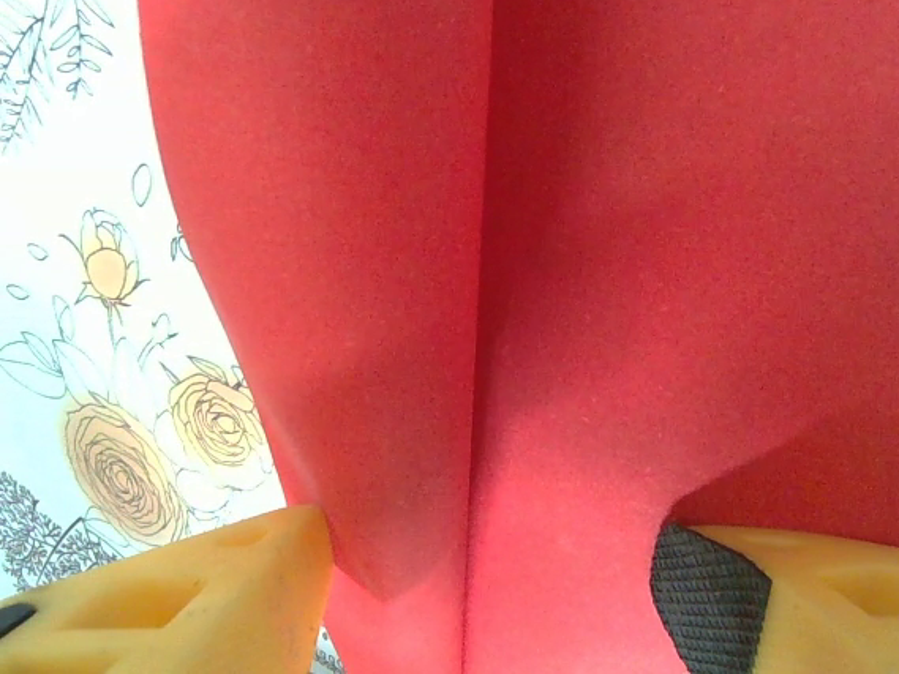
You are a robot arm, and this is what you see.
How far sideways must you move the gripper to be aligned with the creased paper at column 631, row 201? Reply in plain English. For the fingers to line up with the creased paper at column 631, row 201, the hand should shift 1.1 cm to the right.
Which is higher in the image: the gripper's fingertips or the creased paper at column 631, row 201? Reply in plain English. The creased paper at column 631, row 201 is higher in the image.
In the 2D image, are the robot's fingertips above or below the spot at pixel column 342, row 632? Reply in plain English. In the 2D image, the robot's fingertips are above the spot at pixel column 342, row 632.
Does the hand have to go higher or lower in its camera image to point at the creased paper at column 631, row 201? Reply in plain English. To point right at the creased paper at column 631, row 201, the image-frame shift for the gripper is up.
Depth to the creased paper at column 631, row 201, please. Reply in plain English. Relative to the camera, the creased paper at column 631, row 201 sits at a depth of 6.4 cm.
